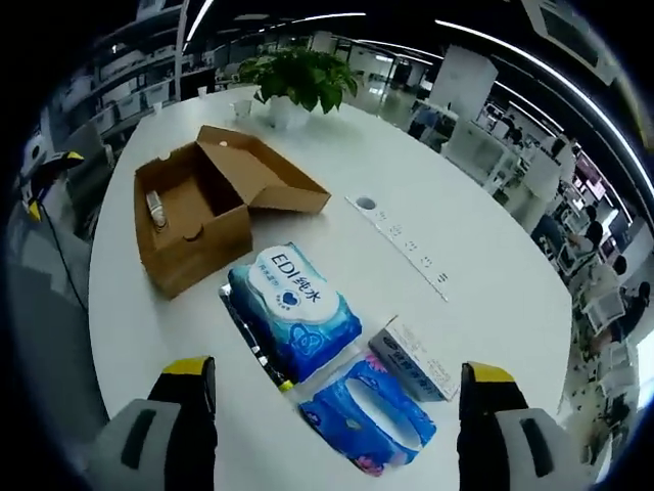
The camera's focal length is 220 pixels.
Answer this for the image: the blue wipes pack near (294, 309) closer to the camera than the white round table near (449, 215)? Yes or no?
yes
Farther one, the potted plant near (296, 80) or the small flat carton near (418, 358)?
the potted plant
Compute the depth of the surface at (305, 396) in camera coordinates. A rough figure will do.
21 centimetres
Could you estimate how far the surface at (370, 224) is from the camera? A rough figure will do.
40 centimetres
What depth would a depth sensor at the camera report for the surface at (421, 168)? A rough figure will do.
62 centimetres
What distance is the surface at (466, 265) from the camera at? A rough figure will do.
39 centimetres
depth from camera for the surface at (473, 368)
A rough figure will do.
8 centimetres
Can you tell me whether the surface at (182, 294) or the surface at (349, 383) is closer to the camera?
the surface at (349, 383)
